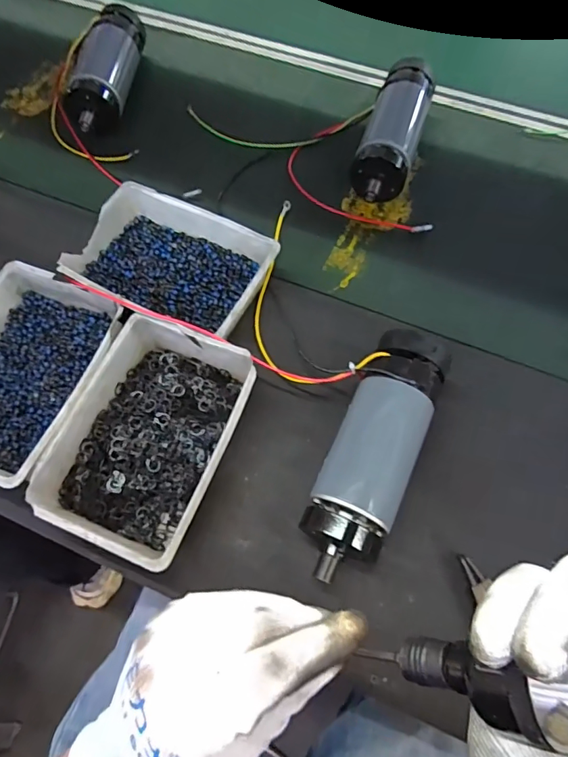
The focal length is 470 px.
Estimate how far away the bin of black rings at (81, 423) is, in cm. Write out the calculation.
Endpoints: (192, 334), (89, 543)
Actual size ≈ 21.4 cm
Size in pixels = sqrt((192 - 89)^2 + (543 - 334)^2) = 233 px
Distance from the camera = focal length * actual size / size in pixels = 470 * 21.4 / 233 = 43.2 cm
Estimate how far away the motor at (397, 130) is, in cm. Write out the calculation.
Endpoints: (421, 60), (367, 201)
Actual size ≈ 20.5 cm
Size in pixels = sqrt((421 - 367)^2 + (201 - 60)^2) = 151 px
Distance from the camera = focal length * actual size / size in pixels = 470 * 20.5 / 151 = 63.8 cm
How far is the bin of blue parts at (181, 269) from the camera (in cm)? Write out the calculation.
Endpoints: (95, 225), (259, 289)
Actual size ≈ 19.5 cm
Size in pixels = sqrt((259 - 95)^2 + (289 - 225)^2) = 176 px
Distance from the camera = focal length * actual size / size in pixels = 470 * 19.5 / 176 = 52.1 cm
